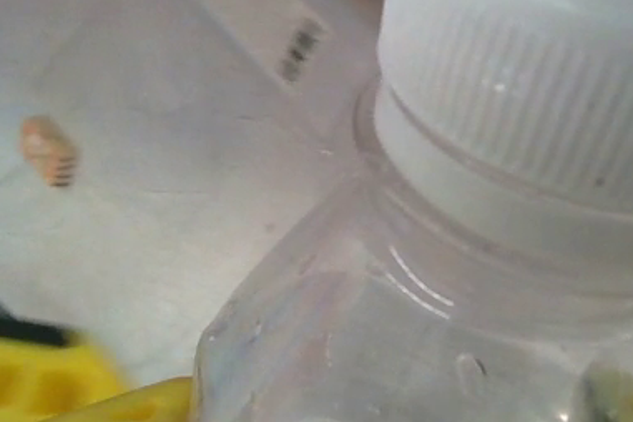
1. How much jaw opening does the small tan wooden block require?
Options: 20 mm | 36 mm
36 mm
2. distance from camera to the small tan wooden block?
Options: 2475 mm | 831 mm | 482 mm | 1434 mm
482 mm
